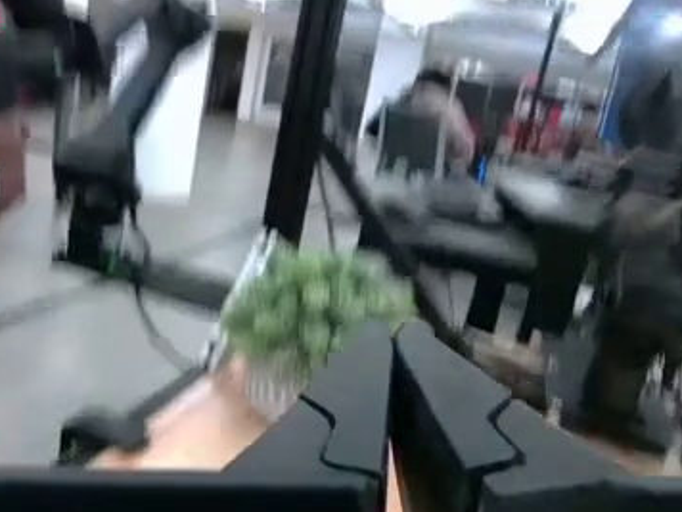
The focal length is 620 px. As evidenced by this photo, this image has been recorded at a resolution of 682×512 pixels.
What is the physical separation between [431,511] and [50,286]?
2.958 metres

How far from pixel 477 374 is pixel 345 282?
39.2 centimetres

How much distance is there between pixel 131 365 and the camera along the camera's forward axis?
2.226 m

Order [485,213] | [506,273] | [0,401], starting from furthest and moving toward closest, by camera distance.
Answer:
[0,401]
[485,213]
[506,273]

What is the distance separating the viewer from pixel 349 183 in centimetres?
62.2

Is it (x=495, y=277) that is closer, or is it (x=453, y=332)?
(x=453, y=332)

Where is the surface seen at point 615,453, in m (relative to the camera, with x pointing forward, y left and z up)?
(0.570, -0.249, -0.178)

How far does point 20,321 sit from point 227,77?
2.858 meters

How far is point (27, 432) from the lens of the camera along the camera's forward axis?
1.735m

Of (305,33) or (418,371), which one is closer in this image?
(418,371)

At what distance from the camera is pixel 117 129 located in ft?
2.350

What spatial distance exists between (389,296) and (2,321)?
2293 mm

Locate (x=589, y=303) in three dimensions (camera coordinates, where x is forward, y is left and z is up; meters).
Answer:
(0.610, -0.241, -0.046)

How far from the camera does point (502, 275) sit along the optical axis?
102.2cm

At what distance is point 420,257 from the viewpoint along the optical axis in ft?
3.354

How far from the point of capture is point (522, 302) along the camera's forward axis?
1047mm

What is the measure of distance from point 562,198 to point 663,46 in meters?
0.360

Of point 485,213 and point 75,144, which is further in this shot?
point 485,213

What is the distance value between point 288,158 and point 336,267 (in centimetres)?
19.0

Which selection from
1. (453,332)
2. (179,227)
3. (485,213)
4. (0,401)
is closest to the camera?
(453,332)

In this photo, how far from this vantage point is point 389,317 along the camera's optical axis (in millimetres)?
477

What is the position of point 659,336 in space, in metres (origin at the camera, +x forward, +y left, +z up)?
(0.574, -0.292, -0.073)

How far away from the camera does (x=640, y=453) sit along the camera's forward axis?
1.892 feet
